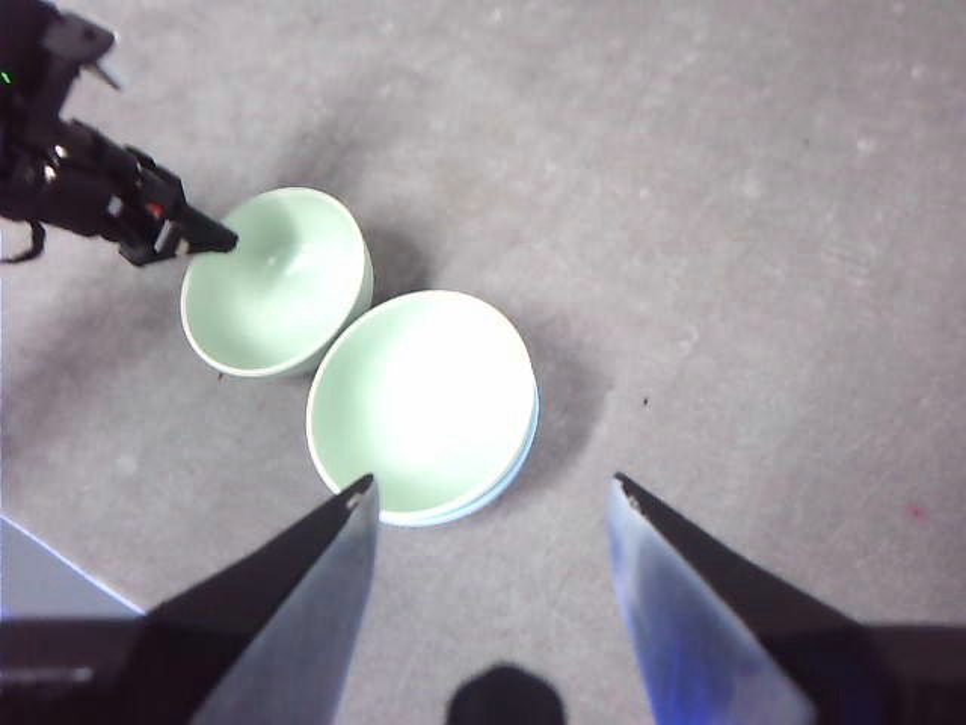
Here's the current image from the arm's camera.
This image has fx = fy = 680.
Query: How far from the camera would you say the green bowl at (x=266, y=305) is? Reply in plain English.
Result: Roughly 49.7cm.
Query: What lateral correction lines the TCP up with the green bowl at (x=266, y=305)? Reply in plain English.
Result: Maybe 16.6cm to the left.
